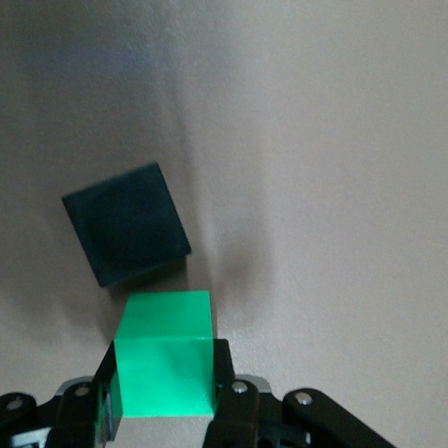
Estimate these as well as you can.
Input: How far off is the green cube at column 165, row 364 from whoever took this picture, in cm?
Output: 12.7 centimetres
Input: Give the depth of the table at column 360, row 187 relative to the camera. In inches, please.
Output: 6.5 inches
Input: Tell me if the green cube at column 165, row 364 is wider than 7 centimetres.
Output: no
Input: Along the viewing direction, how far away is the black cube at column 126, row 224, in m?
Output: 0.126 metres
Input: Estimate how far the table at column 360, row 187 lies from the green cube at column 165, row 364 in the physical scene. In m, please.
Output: 0.114 metres
